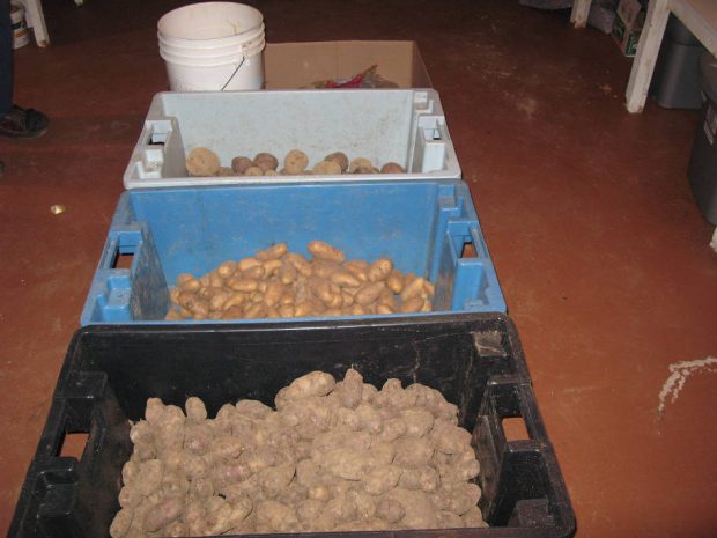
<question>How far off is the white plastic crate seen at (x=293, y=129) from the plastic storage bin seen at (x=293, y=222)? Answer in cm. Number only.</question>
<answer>31.4</answer>
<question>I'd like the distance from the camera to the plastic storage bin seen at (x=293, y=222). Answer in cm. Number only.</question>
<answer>152.7</answer>
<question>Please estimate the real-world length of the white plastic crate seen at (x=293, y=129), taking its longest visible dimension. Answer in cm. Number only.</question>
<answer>63.7</answer>
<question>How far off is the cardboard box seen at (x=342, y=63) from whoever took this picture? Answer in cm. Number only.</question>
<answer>216.4</answer>
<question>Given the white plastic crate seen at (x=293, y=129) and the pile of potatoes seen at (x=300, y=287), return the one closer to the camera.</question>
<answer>pile of potatoes</answer>
